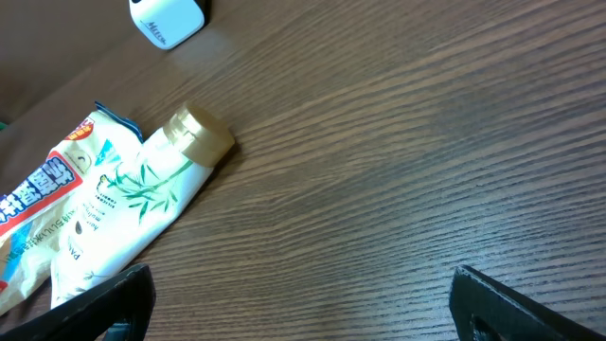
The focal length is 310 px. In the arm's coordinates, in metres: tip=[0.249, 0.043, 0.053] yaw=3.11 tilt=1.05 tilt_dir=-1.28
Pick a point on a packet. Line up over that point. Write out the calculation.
Packet: at (39, 206)
Spot straight below the gripper: (369, 306)
Error right in the picture: about -0.297 m
Error up in the picture: about 0.096 m
Picture right, in the arm's axes = (cos(yaw), sin(yaw)) = (cos(3.11), sin(3.11)) = (-1.000, 0.032)
Picture up, in the arm's axes = (-sin(yaw), cos(yaw)) = (-0.032, -1.000)
Move = error right * picture right + error up * picture up = -0.297 * (-1.000, 0.032) + 0.096 * (-0.032, -1.000) = (0.294, -0.106) m
Goal = tip + move = (0.249, 0.043) + (0.294, -0.106) = (0.543, -0.063) m
Distance to move = sqrt(0.294^2 + (-0.106)^2) = 0.313 m
Lined up before the move (within 0.02 m)? 0.313 >= 0.02, so no
